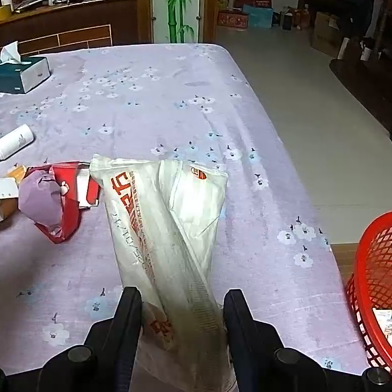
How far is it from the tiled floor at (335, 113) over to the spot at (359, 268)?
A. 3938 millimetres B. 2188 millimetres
B
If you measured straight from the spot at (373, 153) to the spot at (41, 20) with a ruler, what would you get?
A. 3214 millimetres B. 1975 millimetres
B
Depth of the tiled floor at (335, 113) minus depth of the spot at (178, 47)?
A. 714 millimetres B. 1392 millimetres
B
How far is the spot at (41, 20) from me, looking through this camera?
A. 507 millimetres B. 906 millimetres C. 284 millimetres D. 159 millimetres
B
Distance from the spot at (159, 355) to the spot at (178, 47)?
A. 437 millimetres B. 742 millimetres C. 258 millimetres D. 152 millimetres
B
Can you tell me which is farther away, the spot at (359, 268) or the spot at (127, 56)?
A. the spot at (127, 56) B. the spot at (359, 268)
A
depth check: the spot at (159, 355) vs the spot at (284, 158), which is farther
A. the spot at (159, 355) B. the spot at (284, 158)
B
